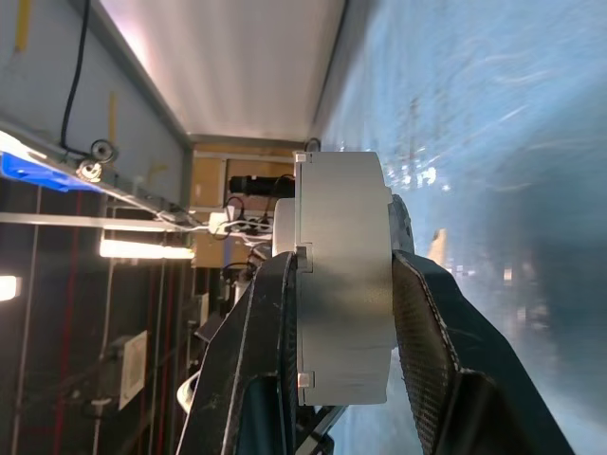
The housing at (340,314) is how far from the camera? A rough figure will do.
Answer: approx. 10 centimetres
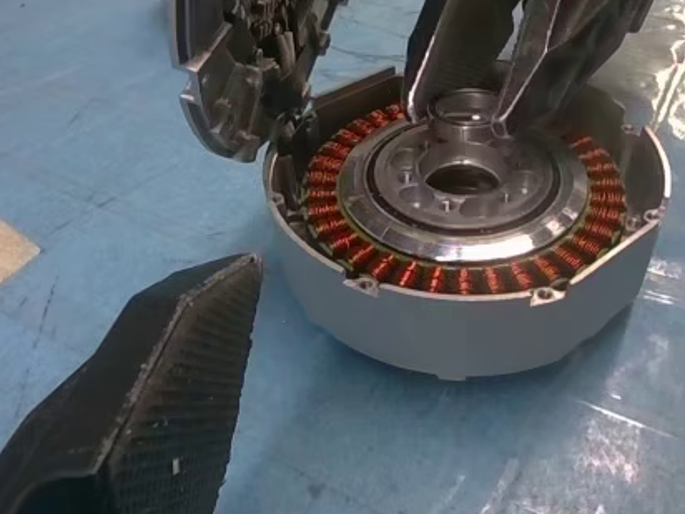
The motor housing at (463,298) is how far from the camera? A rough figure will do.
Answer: approx. 12 centimetres
